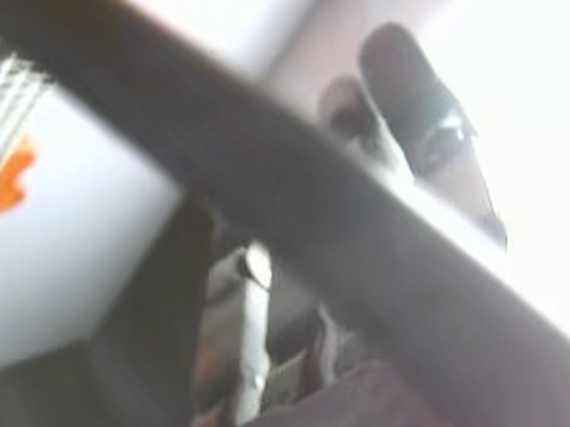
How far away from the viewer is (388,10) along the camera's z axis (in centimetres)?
44.9

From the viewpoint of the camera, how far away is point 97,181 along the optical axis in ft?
1.769

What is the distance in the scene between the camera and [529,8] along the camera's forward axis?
402 millimetres

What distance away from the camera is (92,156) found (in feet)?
1.643

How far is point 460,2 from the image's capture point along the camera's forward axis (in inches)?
16.57
